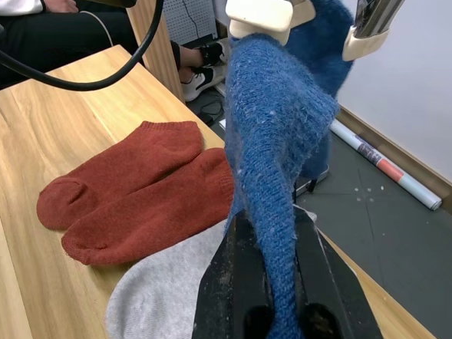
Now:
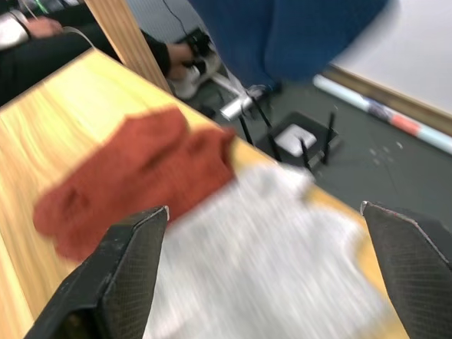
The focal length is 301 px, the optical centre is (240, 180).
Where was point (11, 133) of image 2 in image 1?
[21, 112]
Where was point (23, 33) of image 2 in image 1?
[38, 3]
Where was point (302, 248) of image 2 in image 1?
hidden
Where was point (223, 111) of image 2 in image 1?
[222, 123]
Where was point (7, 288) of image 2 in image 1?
[0, 272]
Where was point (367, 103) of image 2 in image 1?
[359, 142]
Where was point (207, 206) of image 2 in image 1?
[214, 228]
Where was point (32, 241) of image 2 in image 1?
[32, 229]
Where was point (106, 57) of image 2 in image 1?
[129, 56]
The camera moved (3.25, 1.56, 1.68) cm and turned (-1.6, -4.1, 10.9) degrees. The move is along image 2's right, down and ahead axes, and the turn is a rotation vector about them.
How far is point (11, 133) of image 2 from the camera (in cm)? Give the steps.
Match in image 1: (21, 112)
Lens distortion: small
With the camera's turn undone = (21, 112) rotated by (1.6, 4.1, -10.9) degrees = (42, 146)
Shift in x = 42 - 11 = 31 px
Pixels from centre = 42 - 240 = -198 px
Depth = (focal length * move right - pixels from centre * move ahead) / shift = (301 * 3.25 - (-198) * 1.68) / 31 = (978.25 - (-332.64)) / 31 = 1310.89 / 31 = 42.3 cm
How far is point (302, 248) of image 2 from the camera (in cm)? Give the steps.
Match in image 1: hidden, so can't triangulate
Depth by eye: about 22.2 cm
